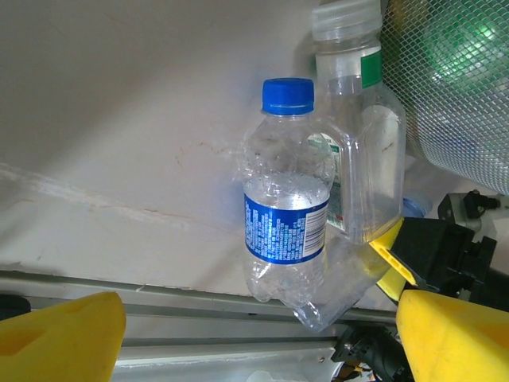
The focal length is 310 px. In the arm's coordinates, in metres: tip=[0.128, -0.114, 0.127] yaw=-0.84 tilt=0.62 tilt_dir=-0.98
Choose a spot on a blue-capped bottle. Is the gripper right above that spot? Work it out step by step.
Blue-capped bottle: pixel (289, 159)
Where the gripper would land: (140, 169)
Offset right in the picture ≈ 0.086 m
Offset up in the picture ≈ -0.007 m (as if seen from straight overhead; perspective puts the point's pixel above the landing spot)
Picture right, in the arm's axes = (cos(yaw), sin(yaw)) = (cos(-0.84), sin(-0.84)) = (0.667, -0.745)
Picture up, in the arm's axes = (-sin(yaw), cos(yaw)) = (0.745, 0.667)
Move = offset right · picture right + offset up · picture up = 0.086 · (0.667, -0.745) + (-0.007) · (0.745, 0.667) = (0.052, -0.069) m
New position = tip + move = (0.128, -0.114) + (0.052, -0.069) = (0.180, -0.183) m
Distance to move = √(0.052² + (-0.069)²) = 0.086 m
Lined up (within 0.02 m)? 0.086 ≥ 0.02, so no
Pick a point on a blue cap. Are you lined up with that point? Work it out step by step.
Blue cap: pixel (289, 95)
Where the gripper would land: (140, 169)
Offset right in the picture ≈ 0.083 m
Offset up in the picture ≈ 0.034 m
Picture right, in the arm's axes = (cos(yaw), sin(yaw)) = (cos(-0.84), sin(-0.84)) = (0.667, -0.745)
Picture up, in the arm's axes = (-sin(yaw), cos(yaw)) = (0.745, 0.667)
Move = offset right · picture right + offset up · picture up = 0.083 · (0.667, -0.745) + 0.034 · (0.745, 0.667) = (0.081, -0.039) m
New position = tip + move = (0.128, -0.114) + (0.081, -0.039) = (0.209, -0.153) m
Distance to move = √(0.081² + (-0.039)²) = 0.090 m
Lined up (within 0.02 m)? 0.090 ≥ 0.02, so no
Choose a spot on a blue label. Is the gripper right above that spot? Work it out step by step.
Blue label: pixel (281, 236)
Where the gripper would land: (140, 169)
Offset right in the picture ≈ 0.065 m
Offset up in the picture ≈ -0.046 m
Picture right, in the arm's axes = (cos(yaw), sin(yaw)) = (cos(-0.84), sin(-0.84)) = (0.667, -0.745)
Picture up, in the arm's axes = (-sin(yaw), cos(yaw)) = (0.745, 0.667)
Move = offset right · picture right + offset up · picture up = 0.065 · (0.667, -0.745) + (-0.046) · (0.745, 0.667) = (0.009, -0.079) m
New position = tip + move = (0.128, -0.114) + (0.009, -0.079) = (0.137, -0.193) m
Distance to move = √(0.009² + (-0.079)²) = 0.080 m
Lined up (within 0.02 m)? 0.080 ≥ 0.02, so no
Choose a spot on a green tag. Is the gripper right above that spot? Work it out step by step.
Green tag: pixel (370, 63)
Where the gripper would land: (140, 169)
Offset right in the picture ≈ 0.137 m
Offset up in the picture ≈ 0.048 m
Picture right, in the arm's axes = (cos(yaw), sin(yaw)) = (cos(-0.84), sin(-0.84)) = (0.667, -0.745)
Picture up, in the arm's axes = (-sin(yaw), cos(yaw)) = (0.745, 0.667)
Move = offset right · picture right + offset up · picture up = 0.137 · (0.667, -0.745) + 0.048 · (0.745, 0.667) = (0.127, -0.070) m
New position = tip + move = (0.128, -0.114) + (0.127, -0.070) = (0.255, -0.184) m
Distance to move = √(0.127² + (-0.070)²) = 0.145 m
Lined up (within 0.02 m)? 0.145 ≥ 0.02, so no
